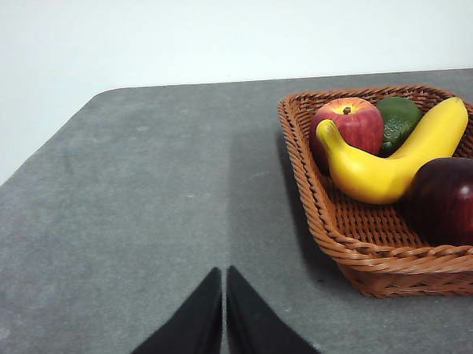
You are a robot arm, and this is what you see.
Prompt: Which border of the image, right or left, is nearer to the wicker basket at (383, 257)?
Response: right

Prompt: Were the banana at (371, 178) exchanged with an item placed at the very middle of the picture, in which direction, right or left, would the banana at (371, 178) be carried?
Response: left

